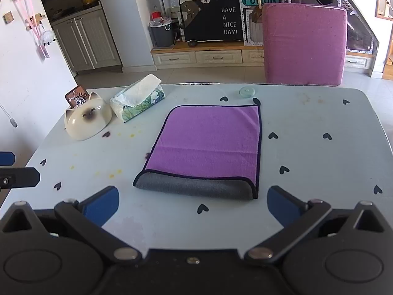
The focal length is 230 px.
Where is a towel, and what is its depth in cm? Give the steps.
Pixel: (208, 145)
Opposite edges: (154, 144), (261, 150)
Size in the image = √((261 − 154)² + (150 − 144)²) = 107 px
Real size ≈ 29.5 cm
Depth = focal length × real size / size in the image = 230 × 29.5 / 107 = 63.4 cm
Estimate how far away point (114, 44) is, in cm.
245.7
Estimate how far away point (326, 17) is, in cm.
149.9
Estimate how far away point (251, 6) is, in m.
1.807
